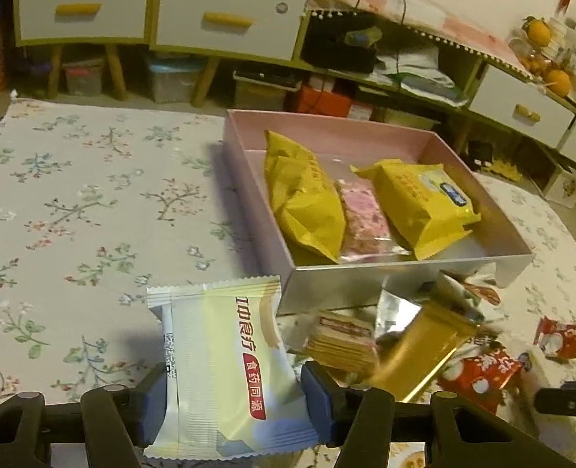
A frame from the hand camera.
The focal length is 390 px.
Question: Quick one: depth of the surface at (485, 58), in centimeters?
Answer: 100.8

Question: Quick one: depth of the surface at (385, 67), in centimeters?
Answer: 105.4

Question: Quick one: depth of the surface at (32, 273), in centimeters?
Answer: 23.3

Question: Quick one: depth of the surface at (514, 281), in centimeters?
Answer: 36.5

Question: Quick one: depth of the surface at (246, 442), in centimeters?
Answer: 12.4

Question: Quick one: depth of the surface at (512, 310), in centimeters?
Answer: 33.1

